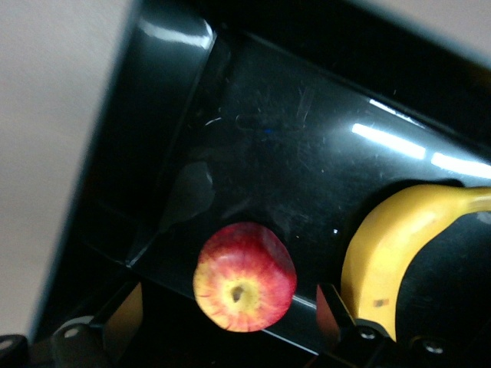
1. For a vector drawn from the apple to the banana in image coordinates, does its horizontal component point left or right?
Right.
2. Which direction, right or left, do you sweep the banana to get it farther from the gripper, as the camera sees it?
Right.
